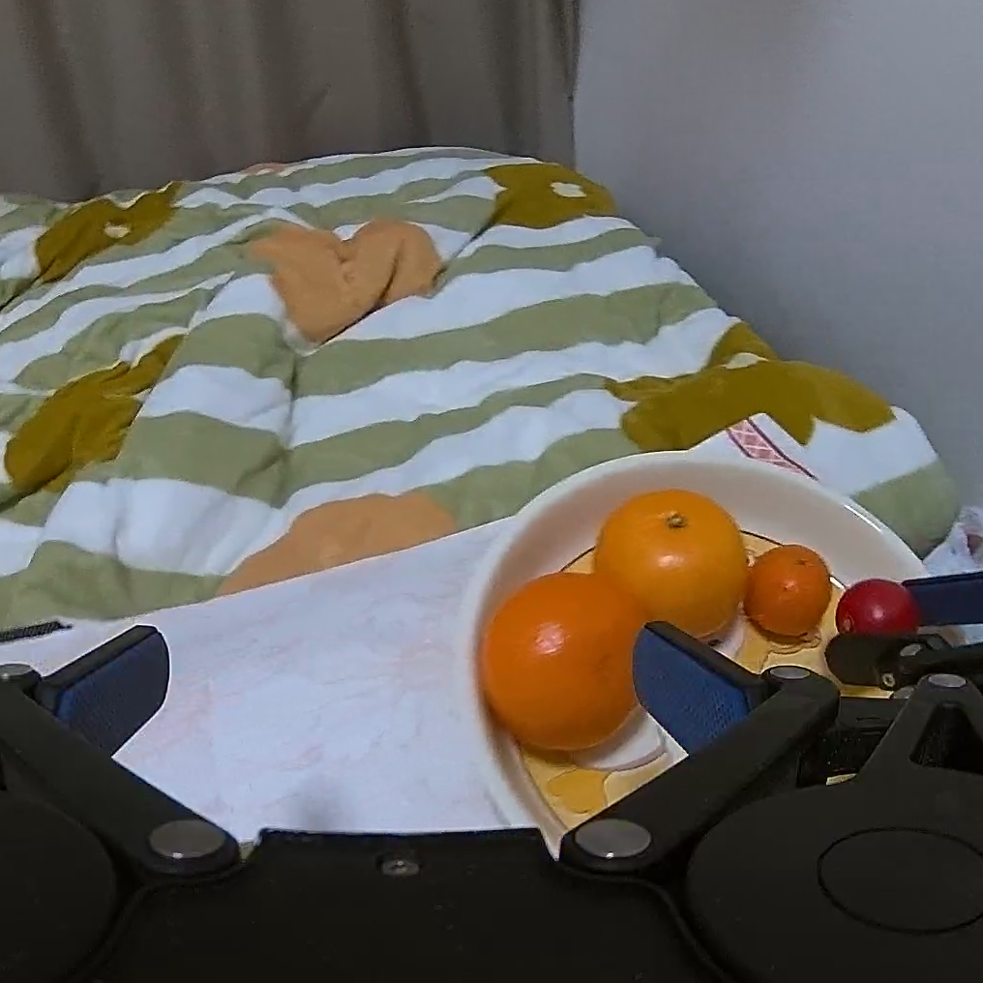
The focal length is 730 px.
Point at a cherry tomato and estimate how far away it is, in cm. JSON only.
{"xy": [876, 607], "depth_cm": 20.8}
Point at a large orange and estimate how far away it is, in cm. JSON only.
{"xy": [553, 660], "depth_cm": 20.9}
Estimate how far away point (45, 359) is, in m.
0.736
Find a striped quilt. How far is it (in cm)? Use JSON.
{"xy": [129, 402], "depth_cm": 63.0}
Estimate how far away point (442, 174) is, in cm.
102.7
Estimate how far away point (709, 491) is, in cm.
29.1
